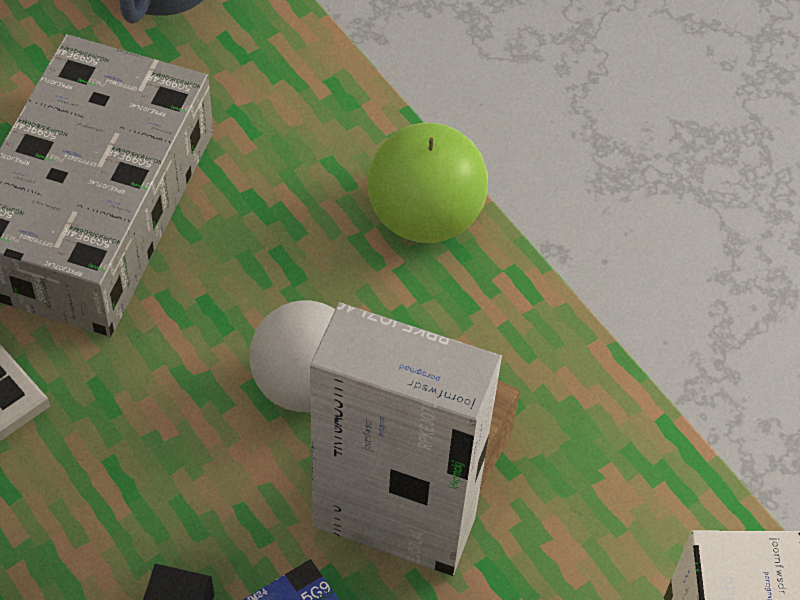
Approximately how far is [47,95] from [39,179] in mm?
66

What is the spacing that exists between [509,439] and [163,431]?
0.21 meters

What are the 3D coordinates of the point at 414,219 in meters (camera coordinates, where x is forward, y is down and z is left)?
(1.082, -0.050, -0.009)

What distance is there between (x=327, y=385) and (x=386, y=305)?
0.24 meters

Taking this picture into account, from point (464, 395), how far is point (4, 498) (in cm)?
32.0

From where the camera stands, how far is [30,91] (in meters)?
1.18

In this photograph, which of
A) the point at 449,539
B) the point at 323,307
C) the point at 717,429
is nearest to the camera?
the point at 449,539

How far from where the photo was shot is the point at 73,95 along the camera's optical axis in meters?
1.10

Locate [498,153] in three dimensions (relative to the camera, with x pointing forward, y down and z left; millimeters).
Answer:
(2141, -180, -121)

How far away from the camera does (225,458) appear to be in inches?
40.93

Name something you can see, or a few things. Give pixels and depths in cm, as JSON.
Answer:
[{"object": "box", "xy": [95, 179], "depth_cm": 107.0}]

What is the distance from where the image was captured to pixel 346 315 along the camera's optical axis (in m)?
0.87

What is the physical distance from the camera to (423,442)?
0.88 m

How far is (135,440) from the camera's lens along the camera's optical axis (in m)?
1.04

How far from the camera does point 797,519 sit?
6.201 ft

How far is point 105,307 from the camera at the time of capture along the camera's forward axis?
1.05m

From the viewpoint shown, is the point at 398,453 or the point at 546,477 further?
the point at 546,477

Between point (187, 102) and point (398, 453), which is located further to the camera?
point (187, 102)
